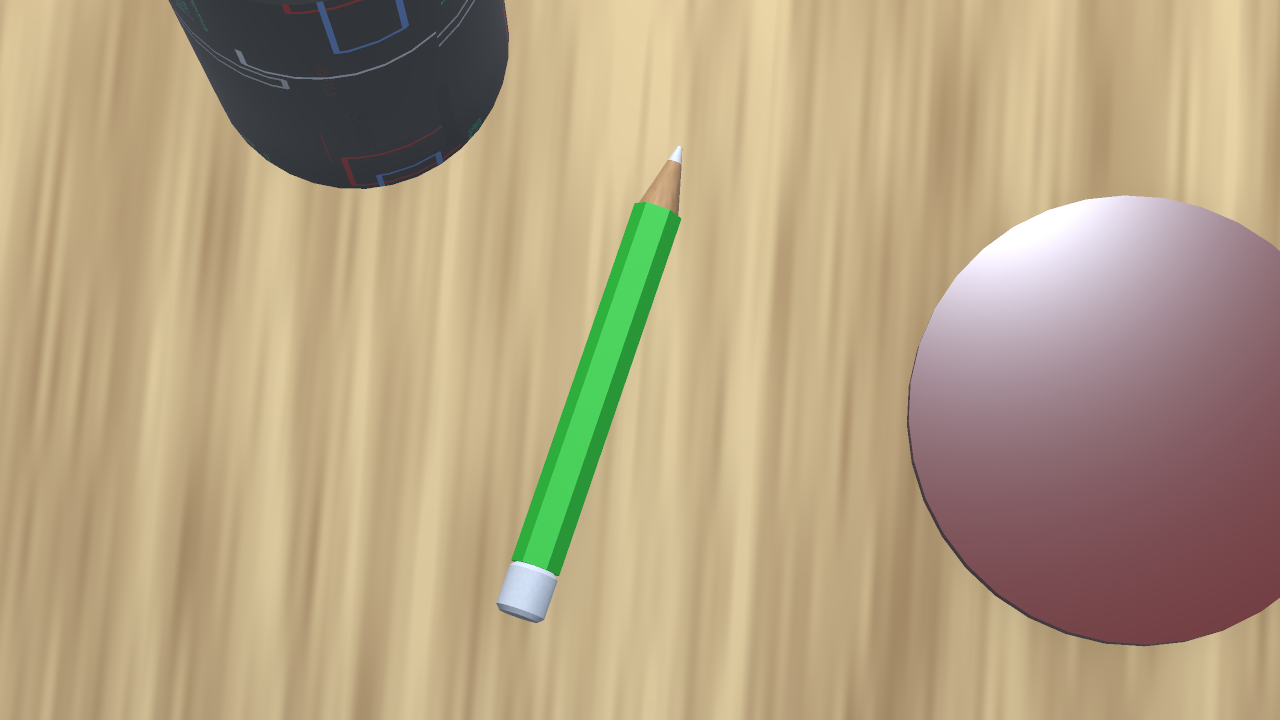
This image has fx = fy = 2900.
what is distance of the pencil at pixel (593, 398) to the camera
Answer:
about 57 cm
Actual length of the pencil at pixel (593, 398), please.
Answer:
about 10 cm
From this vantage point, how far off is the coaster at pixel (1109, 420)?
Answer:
about 57 cm
